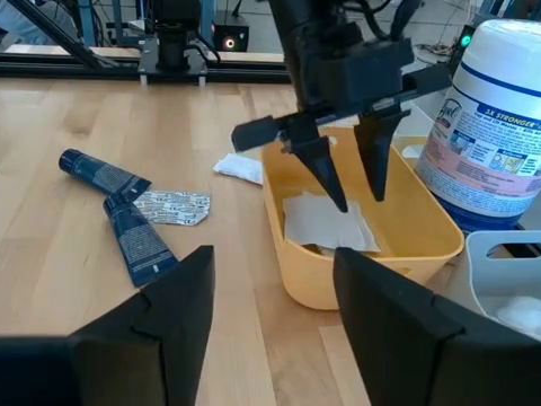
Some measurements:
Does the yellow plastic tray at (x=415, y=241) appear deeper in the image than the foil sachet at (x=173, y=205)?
no

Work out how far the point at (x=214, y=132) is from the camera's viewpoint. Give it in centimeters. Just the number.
54.4

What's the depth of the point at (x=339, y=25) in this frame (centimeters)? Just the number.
28.7

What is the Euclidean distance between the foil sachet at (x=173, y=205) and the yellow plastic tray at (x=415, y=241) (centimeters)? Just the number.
24.9

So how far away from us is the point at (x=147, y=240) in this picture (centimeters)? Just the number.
33.8

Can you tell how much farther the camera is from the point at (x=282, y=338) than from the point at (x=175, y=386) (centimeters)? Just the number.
22.8

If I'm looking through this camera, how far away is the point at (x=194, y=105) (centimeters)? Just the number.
60.9

